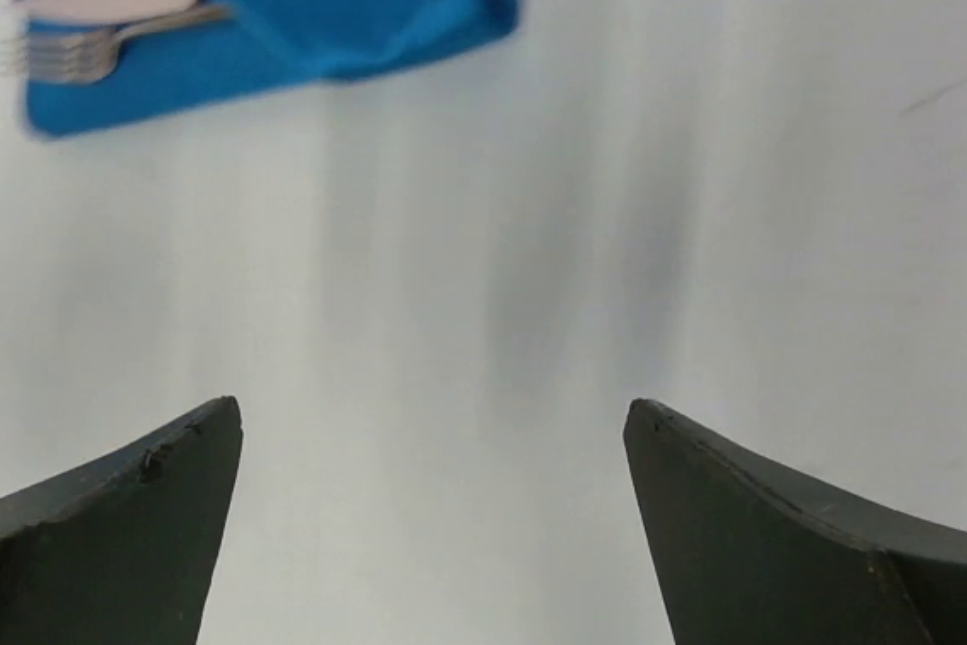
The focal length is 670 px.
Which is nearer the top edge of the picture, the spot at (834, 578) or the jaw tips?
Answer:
the jaw tips
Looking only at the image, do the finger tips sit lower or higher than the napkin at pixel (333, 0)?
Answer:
lower
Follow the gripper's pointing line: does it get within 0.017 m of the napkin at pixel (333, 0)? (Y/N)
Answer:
N
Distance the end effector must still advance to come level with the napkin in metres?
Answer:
0.199 m
